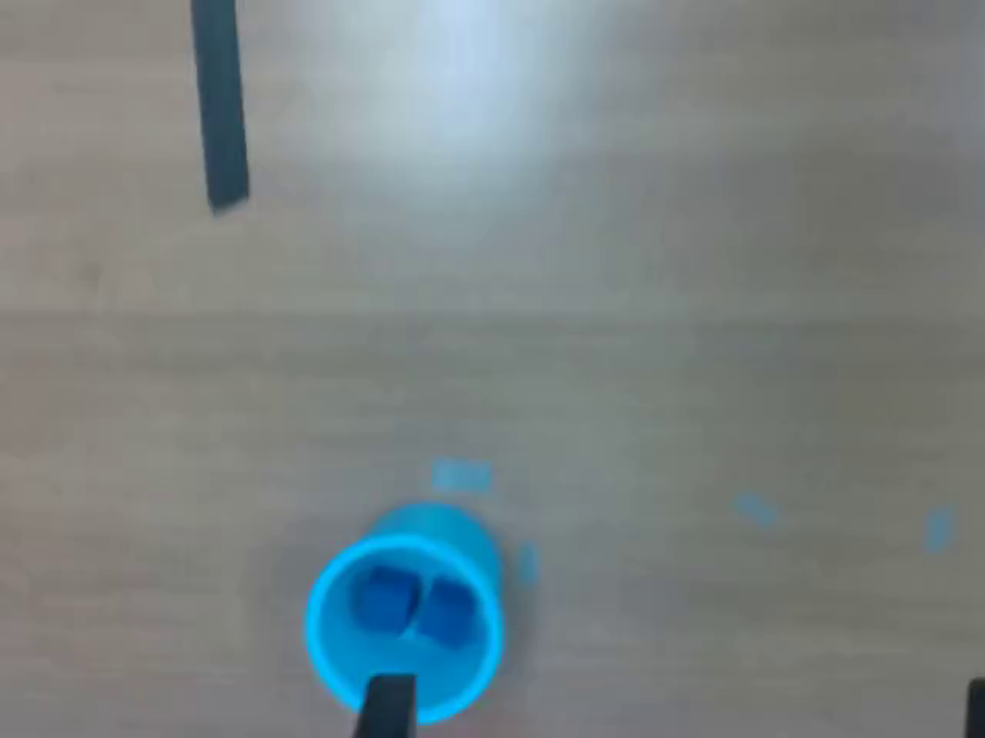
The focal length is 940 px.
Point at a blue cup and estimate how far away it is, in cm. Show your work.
Pixel: (436, 541)
Edge pixels: (307, 613), (502, 613)
Size in pixels = 502 − 307 = 195 px
Real size ≈ 9.9 cm
Distance = focal length × real size / size in pixels = 940 × 9.9 / 195 = 47.7 cm
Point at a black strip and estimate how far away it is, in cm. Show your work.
Pixel: (227, 137)
Edge pixels: (201, 105), (242, 102)
Size in pixels = √((242 − 201)² + (105 − 102)²) = 41 px
Real size ≈ 2.2 cm
Distance = focal length × real size / size in pixels = 940 × 2.2 / 41 = 50.4 cm
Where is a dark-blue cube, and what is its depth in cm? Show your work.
Pixel: (388, 595)
Edge pixels: (379, 632), (392, 568)
Size in pixels = √((392 − 379)² + (632 − 568)²) = 65 px
Real size ≈ 3.5 cm
Distance = focal length × real size / size in pixels = 940 × 3.5 / 65 = 50.6 cm
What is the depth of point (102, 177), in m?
0.506
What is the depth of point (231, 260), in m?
0.509
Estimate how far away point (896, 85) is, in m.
0.449
